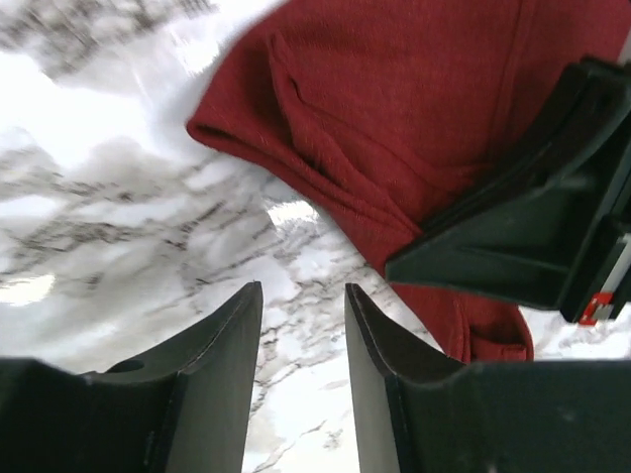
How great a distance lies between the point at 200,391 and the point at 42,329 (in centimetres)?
11.6

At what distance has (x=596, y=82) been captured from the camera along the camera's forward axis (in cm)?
15.0

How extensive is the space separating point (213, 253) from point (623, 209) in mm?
168

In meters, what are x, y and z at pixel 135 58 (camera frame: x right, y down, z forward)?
(-0.063, -0.062, 0.139)

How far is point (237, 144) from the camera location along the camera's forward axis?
157 mm

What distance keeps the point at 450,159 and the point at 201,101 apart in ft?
0.426

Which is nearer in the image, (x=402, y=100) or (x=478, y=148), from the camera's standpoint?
(x=402, y=100)

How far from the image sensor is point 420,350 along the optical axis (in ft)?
0.276

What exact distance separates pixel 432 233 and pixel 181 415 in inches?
5.90

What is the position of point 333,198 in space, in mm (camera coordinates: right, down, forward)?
(8, -17, 180)

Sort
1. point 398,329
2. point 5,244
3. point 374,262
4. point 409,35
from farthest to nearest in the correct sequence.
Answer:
point 374,262, point 409,35, point 5,244, point 398,329

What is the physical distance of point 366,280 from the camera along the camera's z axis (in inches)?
8.39

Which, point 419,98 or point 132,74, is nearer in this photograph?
point 132,74

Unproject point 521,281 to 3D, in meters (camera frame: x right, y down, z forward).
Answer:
(0.100, 0.022, 0.190)

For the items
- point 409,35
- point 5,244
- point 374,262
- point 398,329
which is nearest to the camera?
point 398,329

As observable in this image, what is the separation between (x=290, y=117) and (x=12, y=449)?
0.472 feet

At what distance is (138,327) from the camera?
0.168 meters

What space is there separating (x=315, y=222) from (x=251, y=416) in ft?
0.359

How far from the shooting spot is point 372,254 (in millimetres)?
201

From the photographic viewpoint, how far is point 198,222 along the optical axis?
0.165m

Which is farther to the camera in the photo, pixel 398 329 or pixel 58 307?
pixel 58 307

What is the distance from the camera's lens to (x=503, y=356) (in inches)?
8.68

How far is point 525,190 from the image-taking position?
16.2 centimetres
